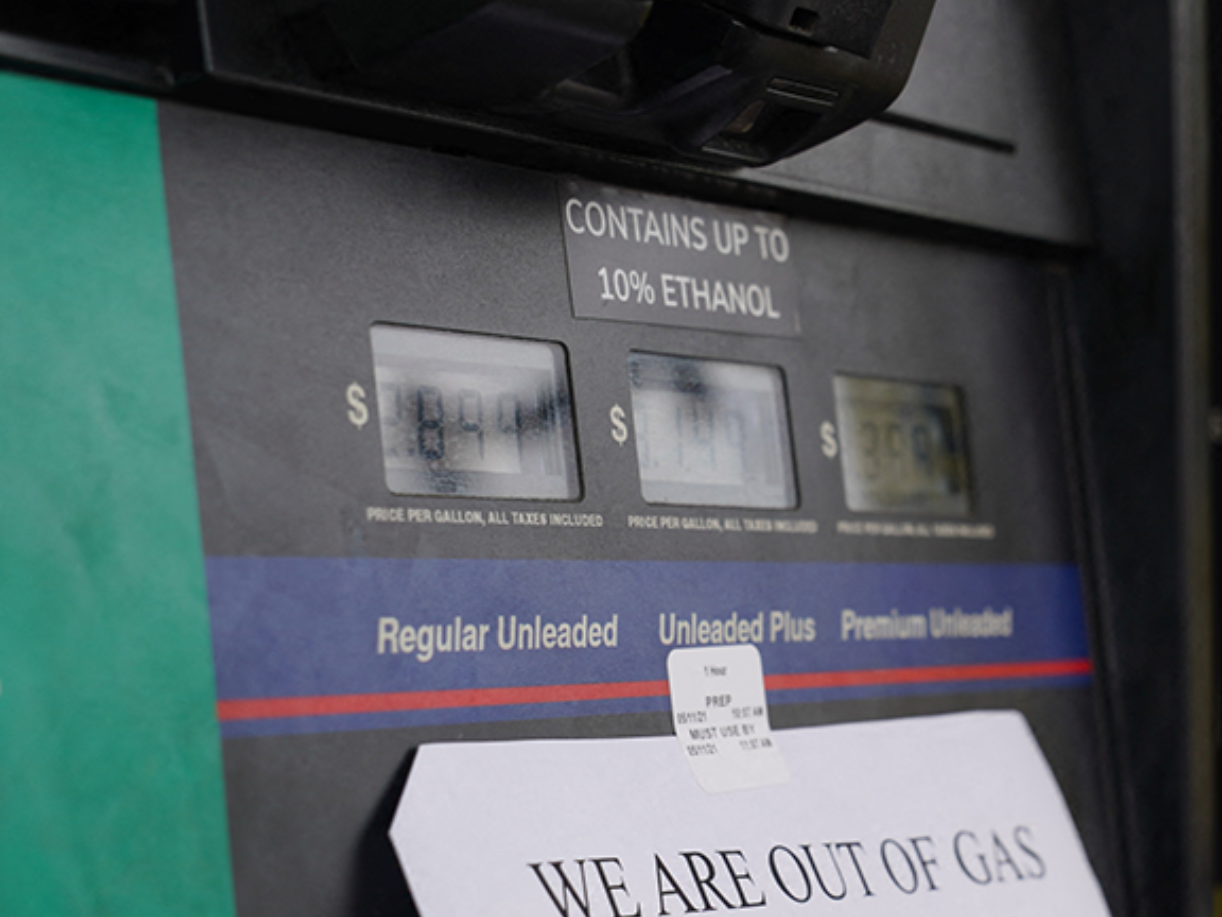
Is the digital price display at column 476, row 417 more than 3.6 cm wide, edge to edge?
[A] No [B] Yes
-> [B] Yes
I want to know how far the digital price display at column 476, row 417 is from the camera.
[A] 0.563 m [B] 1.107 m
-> [B] 1.107 m
